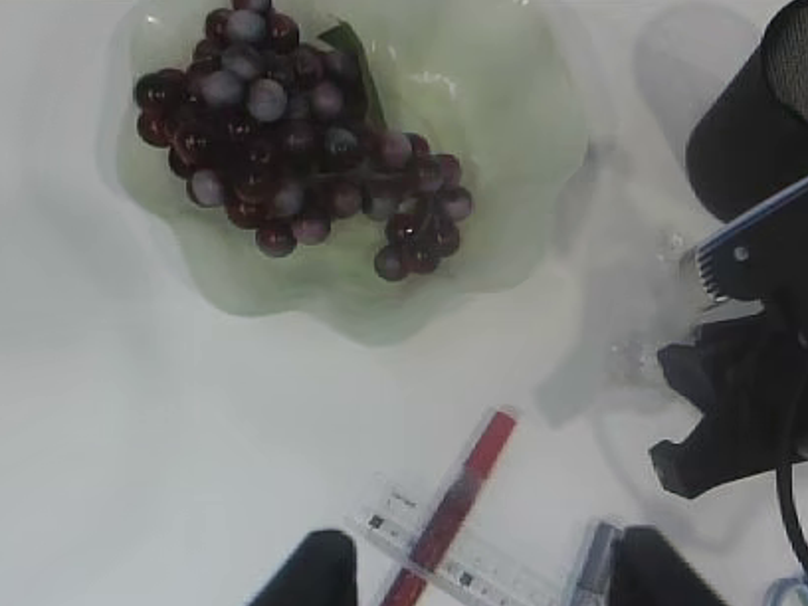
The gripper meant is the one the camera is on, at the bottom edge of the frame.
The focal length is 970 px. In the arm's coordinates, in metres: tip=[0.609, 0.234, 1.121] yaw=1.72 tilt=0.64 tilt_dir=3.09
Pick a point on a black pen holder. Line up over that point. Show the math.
Black pen holder: at (803, 98)
Spot straight below the gripper: (360, 598)
Error right in the image: about 0.206 m
Error up in the image: about 0.242 m
Image right, in the arm's axes = (cos(yaw), sin(yaw)) = (cos(1.72), sin(1.72)) = (-0.149, 0.989)
Image up, in the arm's axes = (-sin(yaw), cos(yaw)) = (-0.989, -0.149)
Move = error right * image right + error up * image up = 0.206 * (-0.149, 0.989) + 0.242 * (-0.989, -0.149) = (-0.270, 0.168) m
Target = tip + move = (0.609, 0.234) + (-0.270, 0.168) = (0.339, 0.402) m
Distance to move = sqrt((-0.270)^2 + 0.168^2) = 0.318 m
Already lined up (within 0.02 m)? 0.318 >= 0.02, so no
